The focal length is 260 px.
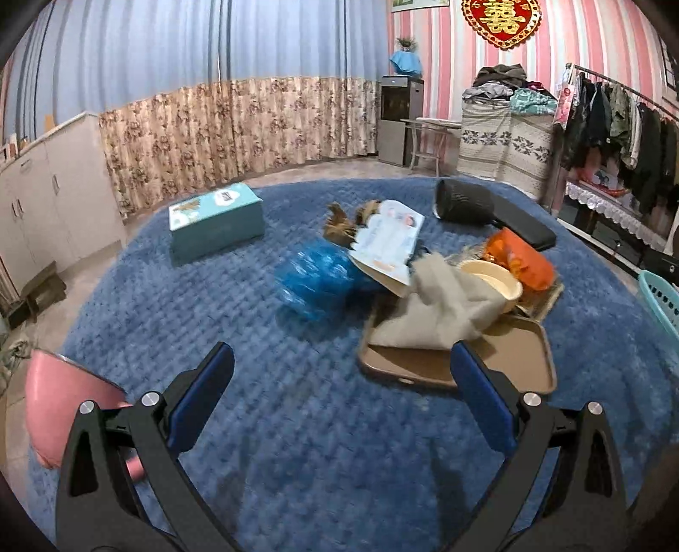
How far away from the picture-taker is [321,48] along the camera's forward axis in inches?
73.80

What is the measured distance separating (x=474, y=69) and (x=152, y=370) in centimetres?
297.8

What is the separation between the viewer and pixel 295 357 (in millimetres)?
176

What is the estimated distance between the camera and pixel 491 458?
108 millimetres

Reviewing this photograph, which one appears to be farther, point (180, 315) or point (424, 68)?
point (424, 68)

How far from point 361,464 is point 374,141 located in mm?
3216

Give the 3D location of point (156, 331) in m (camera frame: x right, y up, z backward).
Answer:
(-0.155, -0.048, -0.182)

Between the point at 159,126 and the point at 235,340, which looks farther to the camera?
the point at 159,126

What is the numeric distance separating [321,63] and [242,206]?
8.631 feet

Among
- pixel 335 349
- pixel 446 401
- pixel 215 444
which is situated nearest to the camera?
pixel 215 444

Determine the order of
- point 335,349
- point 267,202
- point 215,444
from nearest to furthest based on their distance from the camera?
point 215,444 → point 335,349 → point 267,202

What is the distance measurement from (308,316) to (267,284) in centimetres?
6.9

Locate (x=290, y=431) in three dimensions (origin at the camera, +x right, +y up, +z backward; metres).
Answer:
(-0.029, -0.091, -0.133)

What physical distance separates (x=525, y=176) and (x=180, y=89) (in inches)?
109.14

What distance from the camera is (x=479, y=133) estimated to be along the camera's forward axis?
5.499 feet

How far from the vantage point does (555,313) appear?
0.194 m

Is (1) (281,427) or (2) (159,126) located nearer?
(1) (281,427)

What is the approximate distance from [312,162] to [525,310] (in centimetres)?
275.2

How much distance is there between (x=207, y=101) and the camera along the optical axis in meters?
1.591

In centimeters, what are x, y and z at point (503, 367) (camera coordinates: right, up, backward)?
(11.7, -6.6, -15.5)

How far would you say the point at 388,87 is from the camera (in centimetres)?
229.1

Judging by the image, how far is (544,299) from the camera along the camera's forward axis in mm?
200

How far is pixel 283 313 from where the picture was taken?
0.210m
